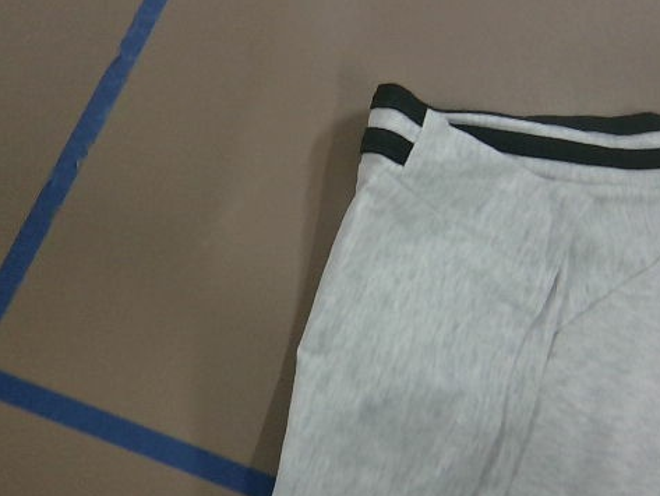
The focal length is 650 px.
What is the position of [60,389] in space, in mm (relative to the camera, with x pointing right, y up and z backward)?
(-105, -55, -250)

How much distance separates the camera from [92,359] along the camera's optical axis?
10.06 inches

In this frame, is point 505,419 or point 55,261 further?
point 505,419

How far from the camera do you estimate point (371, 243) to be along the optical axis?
289 mm

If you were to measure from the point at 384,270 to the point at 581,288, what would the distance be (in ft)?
0.330

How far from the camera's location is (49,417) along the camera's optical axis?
0.246 metres

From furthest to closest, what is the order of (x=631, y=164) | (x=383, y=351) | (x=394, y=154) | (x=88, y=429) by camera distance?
(x=631, y=164) > (x=394, y=154) > (x=383, y=351) > (x=88, y=429)

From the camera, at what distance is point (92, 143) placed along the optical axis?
0.278 m

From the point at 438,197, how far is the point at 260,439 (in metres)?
0.134

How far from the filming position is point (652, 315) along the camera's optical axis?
327 mm

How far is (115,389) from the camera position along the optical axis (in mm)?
255

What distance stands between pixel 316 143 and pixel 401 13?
9.3 cm

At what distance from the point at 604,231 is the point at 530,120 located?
67 millimetres

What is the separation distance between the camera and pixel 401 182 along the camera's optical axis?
0.299 metres

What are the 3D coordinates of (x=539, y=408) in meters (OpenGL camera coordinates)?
(0.092, -0.071, -0.296)

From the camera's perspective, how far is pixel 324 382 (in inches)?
10.51

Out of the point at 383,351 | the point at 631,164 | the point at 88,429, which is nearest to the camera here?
the point at 88,429

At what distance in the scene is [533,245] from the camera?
313 millimetres

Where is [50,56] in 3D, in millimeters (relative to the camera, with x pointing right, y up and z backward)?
(-126, 86, -283)

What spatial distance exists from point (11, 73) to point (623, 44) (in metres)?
0.326

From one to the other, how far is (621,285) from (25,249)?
0.275m

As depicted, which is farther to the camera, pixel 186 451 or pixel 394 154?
pixel 394 154
